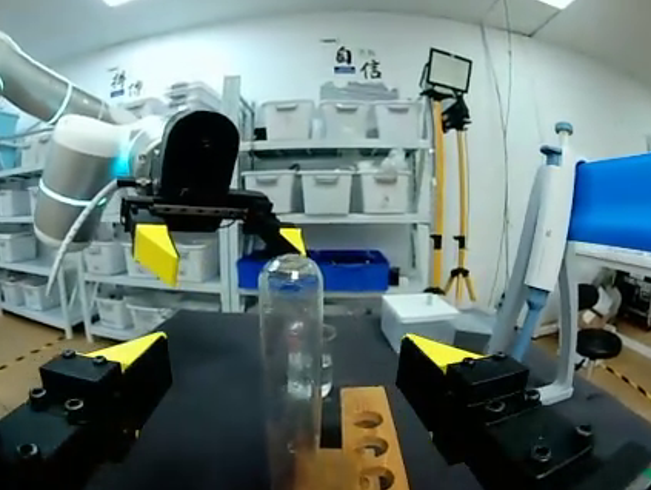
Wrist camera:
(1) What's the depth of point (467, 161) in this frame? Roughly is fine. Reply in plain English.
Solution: The estimated depth of point (467, 161) from the camera is 7 feet.
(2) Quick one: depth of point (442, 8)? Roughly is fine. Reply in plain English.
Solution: From the viewpoint of this photo, point (442, 8) is 7 feet away.
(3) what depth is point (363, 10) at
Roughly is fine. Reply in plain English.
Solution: The distance between the lens and point (363, 10) is 7 feet.
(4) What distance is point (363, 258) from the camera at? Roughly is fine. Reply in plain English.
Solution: In camera coordinates, point (363, 258) has a depth of 7 feet.
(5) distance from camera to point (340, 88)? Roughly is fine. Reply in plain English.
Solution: Point (340, 88) appears at a camera distance of 7 feet.
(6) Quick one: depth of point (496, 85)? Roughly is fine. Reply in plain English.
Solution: Along the camera's viewing axis, point (496, 85) is 7 feet out.
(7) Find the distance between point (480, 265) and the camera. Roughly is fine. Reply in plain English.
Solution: Point (480, 265) has a depth from the camera of 8 feet.
